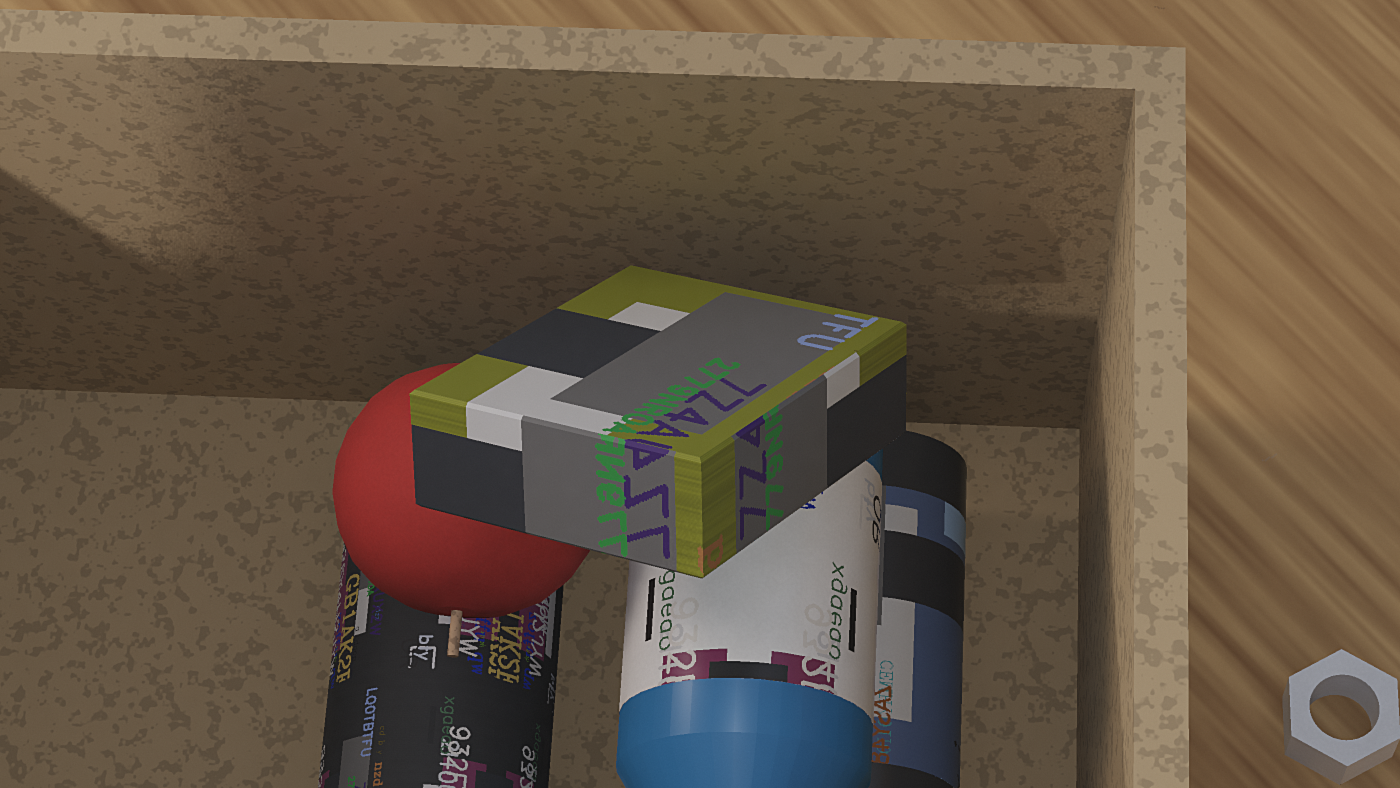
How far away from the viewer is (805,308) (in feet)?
2.531

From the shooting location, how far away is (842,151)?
0.773 m

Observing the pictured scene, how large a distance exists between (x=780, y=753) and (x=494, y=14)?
0.892 ft

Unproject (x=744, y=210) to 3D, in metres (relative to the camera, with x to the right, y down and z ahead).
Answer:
(0.010, -0.041, 0.800)

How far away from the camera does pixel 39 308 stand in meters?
0.864

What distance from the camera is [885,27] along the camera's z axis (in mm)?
949

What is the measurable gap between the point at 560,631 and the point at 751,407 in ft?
0.549

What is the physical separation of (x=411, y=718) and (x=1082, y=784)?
156mm

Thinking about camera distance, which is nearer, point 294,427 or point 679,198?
point 679,198

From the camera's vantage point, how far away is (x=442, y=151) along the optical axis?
2.568 ft

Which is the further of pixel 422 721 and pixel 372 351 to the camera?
pixel 372 351

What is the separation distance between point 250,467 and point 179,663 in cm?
5.4

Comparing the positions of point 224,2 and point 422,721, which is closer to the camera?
point 422,721

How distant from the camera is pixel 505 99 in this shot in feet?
2.496

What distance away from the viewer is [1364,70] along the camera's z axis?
0.939m

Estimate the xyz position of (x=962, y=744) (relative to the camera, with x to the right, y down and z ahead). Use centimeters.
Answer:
(6.3, 8.4, 85.8)

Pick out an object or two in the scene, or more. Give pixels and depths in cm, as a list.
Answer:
- nut (1356,687): 85.6 cm

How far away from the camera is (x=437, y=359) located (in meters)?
0.877
